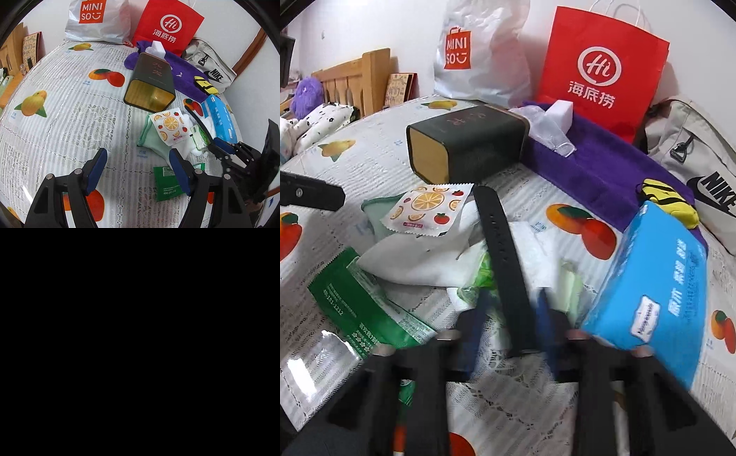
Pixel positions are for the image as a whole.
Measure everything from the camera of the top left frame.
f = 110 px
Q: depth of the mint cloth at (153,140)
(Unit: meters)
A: 0.161 meters.
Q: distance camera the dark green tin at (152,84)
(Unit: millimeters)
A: 156 millimeters.
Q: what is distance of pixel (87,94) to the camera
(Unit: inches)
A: 7.1 inches.
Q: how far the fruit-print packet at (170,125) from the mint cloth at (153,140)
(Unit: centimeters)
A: 4.1 centimeters.
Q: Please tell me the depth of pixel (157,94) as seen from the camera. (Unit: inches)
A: 6.7 inches.
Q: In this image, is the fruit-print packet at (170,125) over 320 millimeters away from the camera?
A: No.
